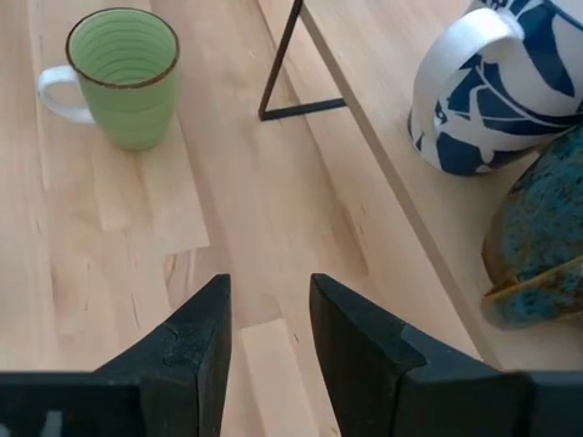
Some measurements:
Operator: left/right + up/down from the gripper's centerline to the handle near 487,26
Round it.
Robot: 4 inches to the right, 3 inches up.
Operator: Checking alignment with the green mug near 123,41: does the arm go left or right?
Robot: Left.
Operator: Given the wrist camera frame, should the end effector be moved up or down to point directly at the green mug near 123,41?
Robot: Up.
